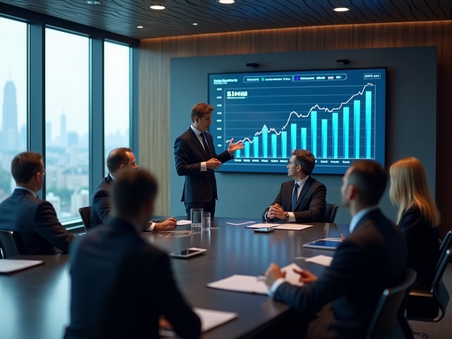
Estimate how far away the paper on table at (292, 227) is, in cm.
421.9
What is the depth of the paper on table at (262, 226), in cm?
426.6
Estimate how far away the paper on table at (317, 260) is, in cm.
294.3
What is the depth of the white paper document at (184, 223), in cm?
443.8
